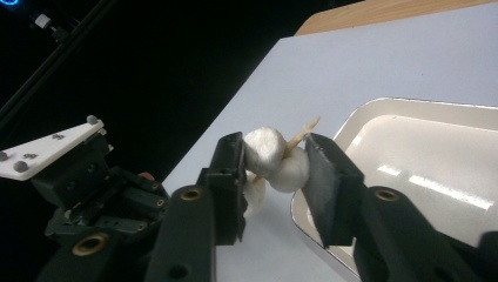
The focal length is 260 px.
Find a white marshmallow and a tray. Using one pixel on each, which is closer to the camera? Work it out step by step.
White marshmallow: pixel (288, 179), depth ≈ 9.7 cm
Tray: pixel (419, 143), depth ≈ 21.3 cm
Compare the depths: 9.7 < 21.3
Closer: white marshmallow
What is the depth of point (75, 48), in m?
0.92
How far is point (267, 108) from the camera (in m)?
0.42
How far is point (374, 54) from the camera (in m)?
0.32
